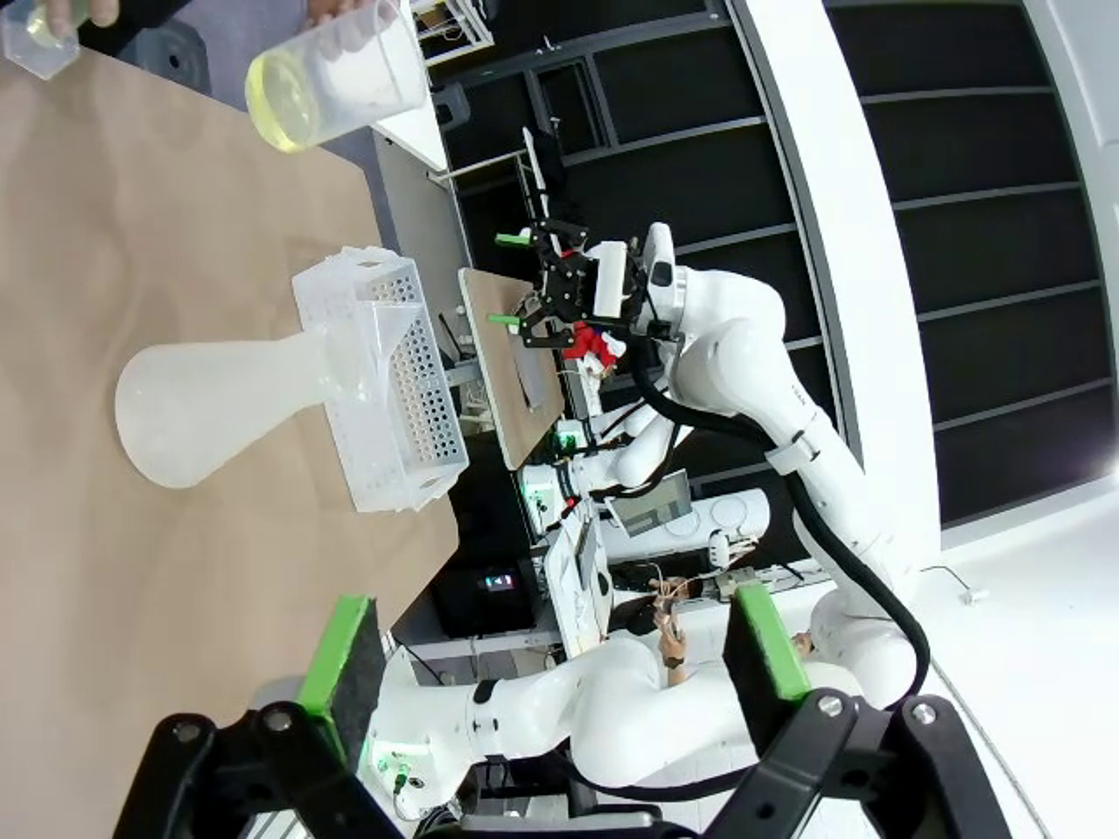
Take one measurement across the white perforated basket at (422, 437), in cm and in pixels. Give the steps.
Actual span: about 29.0 cm
Opposite edges: (346, 248), (417, 509)
Apparent span = sqrt((417 - 346)^2 + (509 - 248)^2) = 270 px
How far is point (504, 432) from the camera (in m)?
1.811
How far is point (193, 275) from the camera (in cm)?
46.2
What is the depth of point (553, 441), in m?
2.538
